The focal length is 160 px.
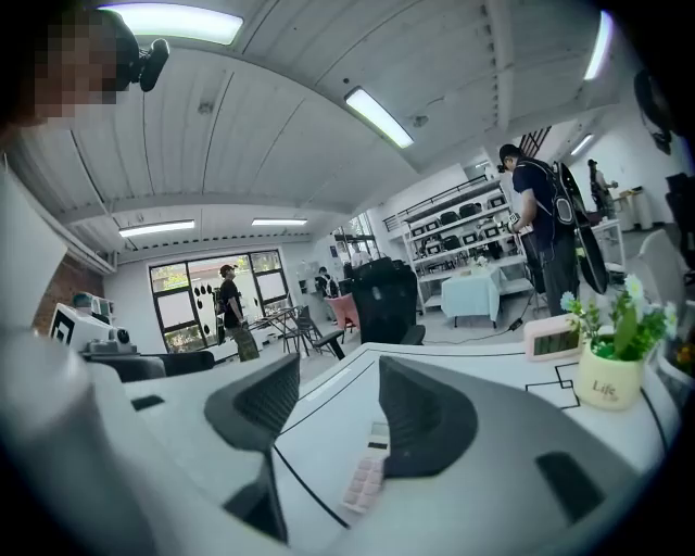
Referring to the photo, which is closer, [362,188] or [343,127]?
[343,127]

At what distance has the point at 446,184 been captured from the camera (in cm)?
582.0

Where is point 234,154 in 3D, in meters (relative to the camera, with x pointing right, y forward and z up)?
(-1.260, 1.474, 1.463)

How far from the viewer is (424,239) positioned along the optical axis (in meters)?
2.886

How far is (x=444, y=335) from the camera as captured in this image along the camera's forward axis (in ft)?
6.027

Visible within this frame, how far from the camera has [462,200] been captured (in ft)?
7.420

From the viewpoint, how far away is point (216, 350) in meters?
3.110

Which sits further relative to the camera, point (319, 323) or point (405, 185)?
point (319, 323)

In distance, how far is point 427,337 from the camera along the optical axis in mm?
1975

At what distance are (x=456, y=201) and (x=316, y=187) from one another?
2467 millimetres

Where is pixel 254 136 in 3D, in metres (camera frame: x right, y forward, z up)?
(-0.940, 1.349, 1.558)

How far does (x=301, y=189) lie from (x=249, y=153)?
1.221 m

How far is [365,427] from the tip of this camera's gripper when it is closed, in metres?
0.271

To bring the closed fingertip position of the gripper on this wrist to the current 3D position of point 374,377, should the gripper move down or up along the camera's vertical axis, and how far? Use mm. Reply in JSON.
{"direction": "down", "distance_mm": 216}

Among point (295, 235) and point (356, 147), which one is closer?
point (356, 147)

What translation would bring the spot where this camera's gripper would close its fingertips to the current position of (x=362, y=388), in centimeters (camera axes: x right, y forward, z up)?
(6.2, 26.1, -22.6)

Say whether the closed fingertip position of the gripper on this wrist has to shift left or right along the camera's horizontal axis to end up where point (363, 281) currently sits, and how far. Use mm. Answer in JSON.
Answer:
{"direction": "right", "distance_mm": 171}

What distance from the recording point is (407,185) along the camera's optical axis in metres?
3.022

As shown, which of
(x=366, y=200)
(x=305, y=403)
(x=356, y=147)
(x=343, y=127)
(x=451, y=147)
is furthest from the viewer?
(x=366, y=200)

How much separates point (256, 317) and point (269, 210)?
281.2cm

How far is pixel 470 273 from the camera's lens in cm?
175.9

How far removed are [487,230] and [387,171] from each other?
203.1 cm

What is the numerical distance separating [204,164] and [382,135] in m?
2.242

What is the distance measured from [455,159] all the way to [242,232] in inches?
190.83

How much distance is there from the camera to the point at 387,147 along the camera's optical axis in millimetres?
2045

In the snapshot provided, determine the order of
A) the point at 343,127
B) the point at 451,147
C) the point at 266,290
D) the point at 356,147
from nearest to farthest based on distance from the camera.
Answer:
the point at 343,127, the point at 356,147, the point at 451,147, the point at 266,290

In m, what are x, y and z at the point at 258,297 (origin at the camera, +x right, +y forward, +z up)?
(-2.232, 4.237, -0.530)
